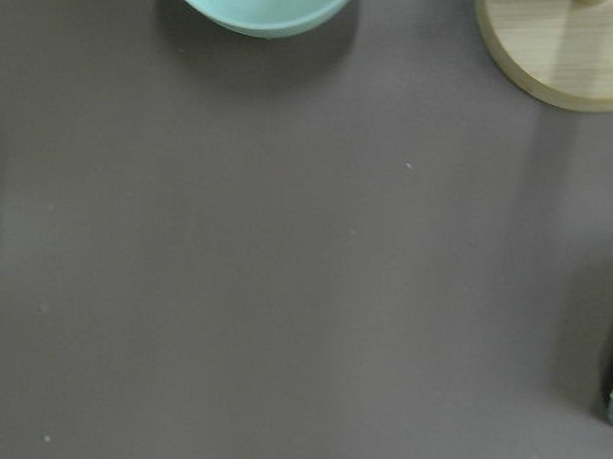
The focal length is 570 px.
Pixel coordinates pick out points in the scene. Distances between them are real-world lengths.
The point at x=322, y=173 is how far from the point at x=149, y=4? approximately 16cm
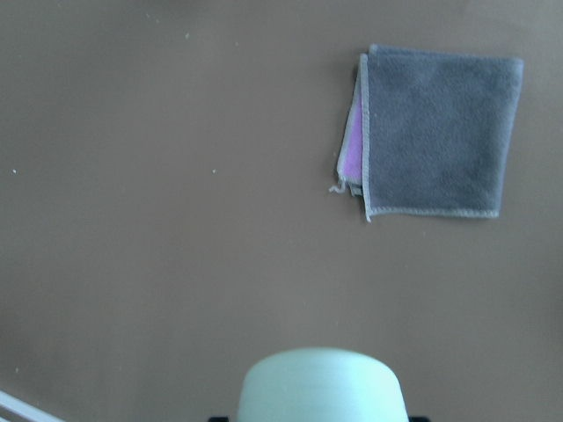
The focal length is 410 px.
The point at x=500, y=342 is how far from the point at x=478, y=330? approximately 2cm
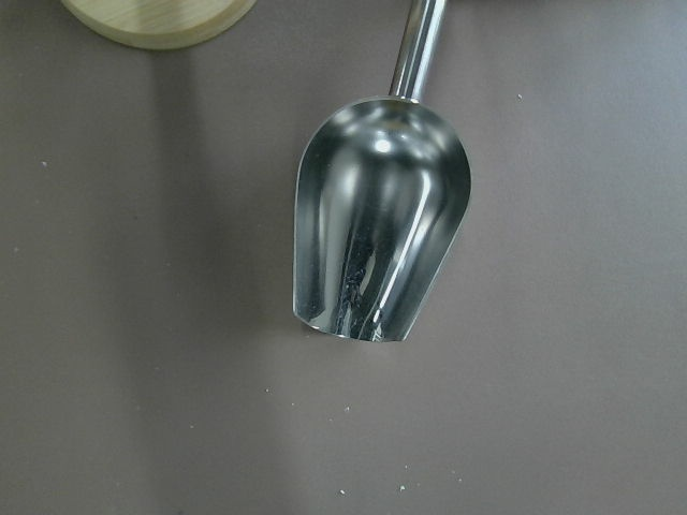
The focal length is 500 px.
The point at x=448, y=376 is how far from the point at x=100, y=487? approximately 24cm
